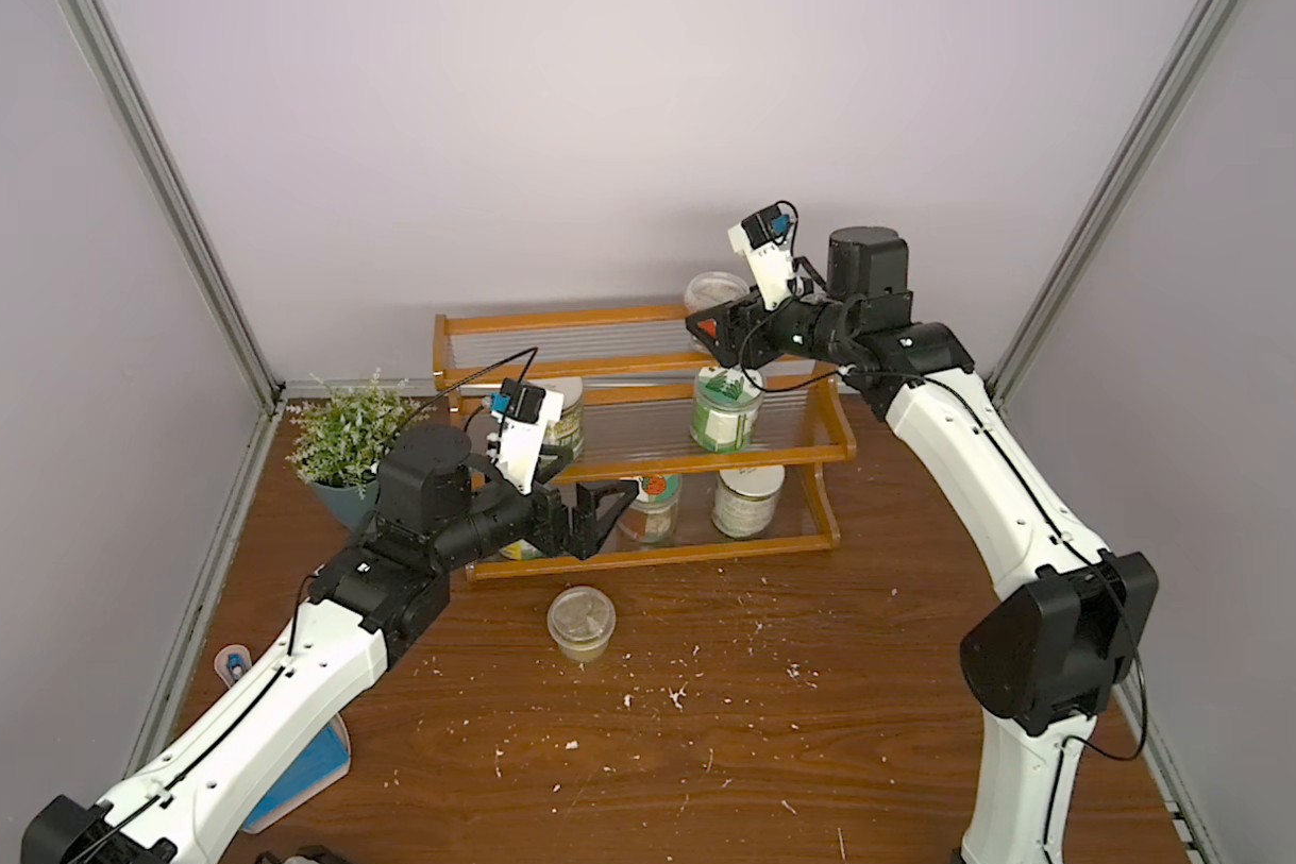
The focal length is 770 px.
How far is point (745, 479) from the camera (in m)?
0.981
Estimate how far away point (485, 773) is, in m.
0.857
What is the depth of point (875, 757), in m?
0.865
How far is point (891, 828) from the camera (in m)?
0.821
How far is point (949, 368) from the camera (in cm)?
61.3
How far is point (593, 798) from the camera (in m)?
0.838
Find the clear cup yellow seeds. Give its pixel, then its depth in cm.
(582, 619), 90.8 cm
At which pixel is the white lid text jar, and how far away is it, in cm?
(744, 496), 97.7 cm
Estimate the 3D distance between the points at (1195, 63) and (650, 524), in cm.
80.3
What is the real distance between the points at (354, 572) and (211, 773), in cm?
16.5
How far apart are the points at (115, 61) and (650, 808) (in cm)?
101.6
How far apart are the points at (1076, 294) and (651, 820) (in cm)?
91.3
